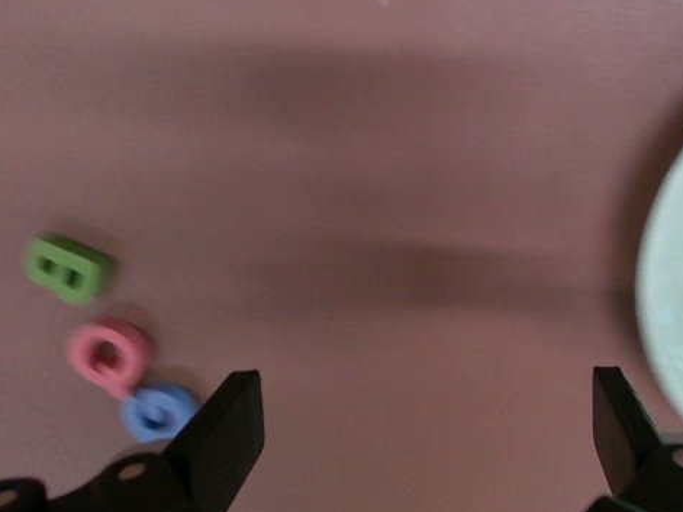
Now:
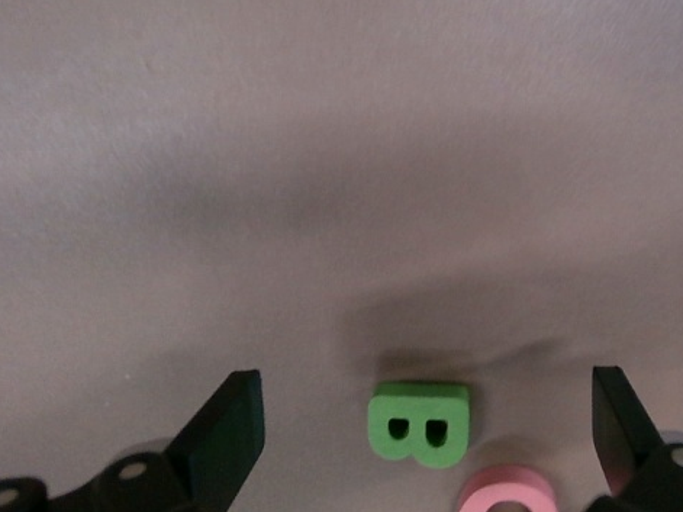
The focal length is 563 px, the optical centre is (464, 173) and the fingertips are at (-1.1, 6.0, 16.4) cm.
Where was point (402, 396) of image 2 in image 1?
[56, 246]
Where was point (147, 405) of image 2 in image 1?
out of view
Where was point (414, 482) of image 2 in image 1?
[56, 307]
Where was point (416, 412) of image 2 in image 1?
[62, 260]
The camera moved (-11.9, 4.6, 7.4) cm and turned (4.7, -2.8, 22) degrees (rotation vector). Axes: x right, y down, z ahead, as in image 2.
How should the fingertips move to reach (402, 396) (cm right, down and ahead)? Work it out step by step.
In image 1: (56, 246)
Lens distortion: small
With the camera's turn undone = (56, 246) rotated by (-4.7, 2.8, -22) degrees = (151, 432)
Parallax in x = 151 - 402 = -251 px
Pixels from centre = 151 - 464 = -313 px
Depth = (focal length · move right - pixels from centre · move ahead) / parallax = (563 · (-11.9) - (-313) · 7.4) / (-251) = (-6699.7 - (-2316.2)) / (-251) = -4383.5 / (-251) = 17.5 cm
Right of the camera = (x - centre x) · depth / focal length = (402 - 464) · 17.5 / 563 = -1.9 cm
Down from the camera = (y - centre y) · depth / focal length = (396 - 173) · 17.5 / 563 = 6.9 cm
From the fingertips = (right, down, depth) - fingertips = (-1.9, 6.9, 17.5) - (-1.1, 6.0, 16.4) = (-0.8, 0.9, 1.1) cm
If I closed now, would that point be between the fingertips? maybe
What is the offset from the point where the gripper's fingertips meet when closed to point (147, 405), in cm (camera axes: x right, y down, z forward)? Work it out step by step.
In image 1: out of view, so can't triangulate
Depth ≈ 17.9 cm
Right of the camera ≈ -10.2 cm
Down from the camera ≈ 7.5 cm
From the fingertips = (right, down, depth) - fingertips = (-10.2, 7.5, 17.9) - (-1.1, 6.0, 16.4) = (-9.1, 1.5, 1.5) cm
If I closed now, would that point be between the fingertips? no
